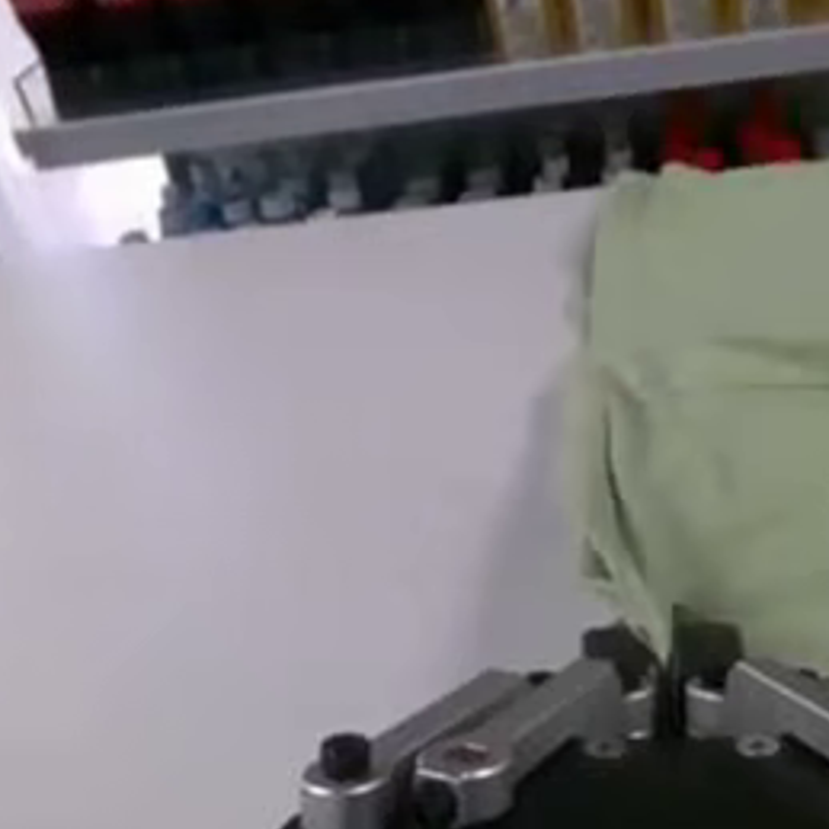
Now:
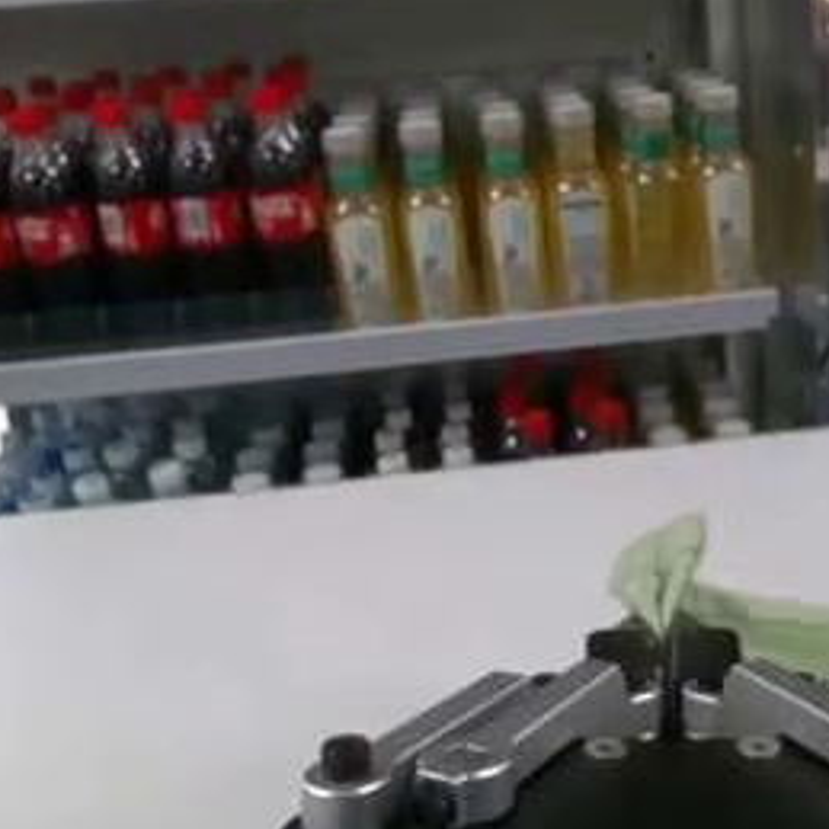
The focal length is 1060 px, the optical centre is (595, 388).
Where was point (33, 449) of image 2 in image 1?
[194, 205]
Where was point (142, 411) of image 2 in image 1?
[297, 163]
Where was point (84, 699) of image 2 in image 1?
[237, 430]
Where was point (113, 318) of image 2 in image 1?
[259, 58]
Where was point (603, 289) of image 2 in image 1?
[781, 11]
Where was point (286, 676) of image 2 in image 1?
[450, 410]
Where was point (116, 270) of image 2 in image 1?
[257, 3]
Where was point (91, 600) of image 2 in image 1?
[241, 329]
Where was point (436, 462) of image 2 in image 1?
hidden
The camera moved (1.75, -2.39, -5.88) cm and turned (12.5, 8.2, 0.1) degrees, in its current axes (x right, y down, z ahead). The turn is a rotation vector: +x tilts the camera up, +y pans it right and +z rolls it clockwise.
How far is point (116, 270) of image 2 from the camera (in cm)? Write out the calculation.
Match in image 1: (257, 3)
Lens distortion: small
Corrected for the turn = (257, 3) rotated by (-12.5, -8.2, -0.1) degrees = (104, 236)
Disparity in y = 236 - 270 = -34 px
Pixels from centre = 236 - 388 = -152 px
Depth = (focal length × move down - pixels from centre × move ahead) / disparity = (1060 × (-2.39) - (-152) × (-5.88)) / (-34) = (-2533.4 - 893.76) / (-34) = -3427.16 / (-34) = 100.8 cm
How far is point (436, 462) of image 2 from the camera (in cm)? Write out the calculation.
Match in image 1: hidden, so can't triangulate
Estimated depth ≈ 111.1 cm
